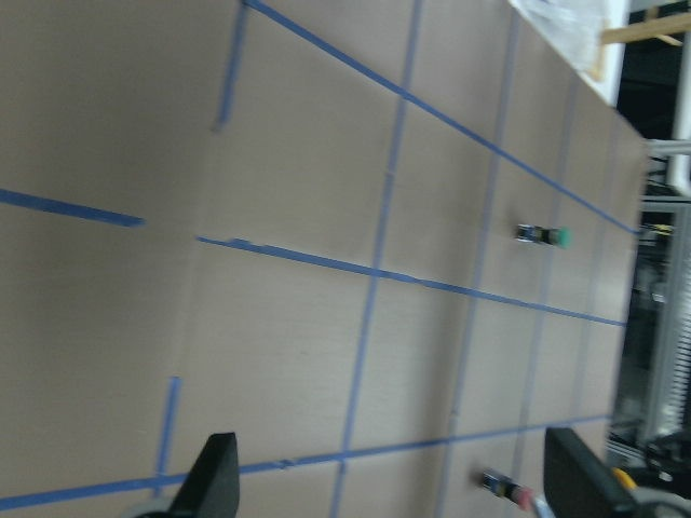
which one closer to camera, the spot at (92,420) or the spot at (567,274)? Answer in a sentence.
The spot at (92,420) is the nearer one.

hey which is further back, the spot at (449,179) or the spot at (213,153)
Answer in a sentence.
I'd go with the spot at (449,179).

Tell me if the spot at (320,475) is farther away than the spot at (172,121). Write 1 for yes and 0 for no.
1

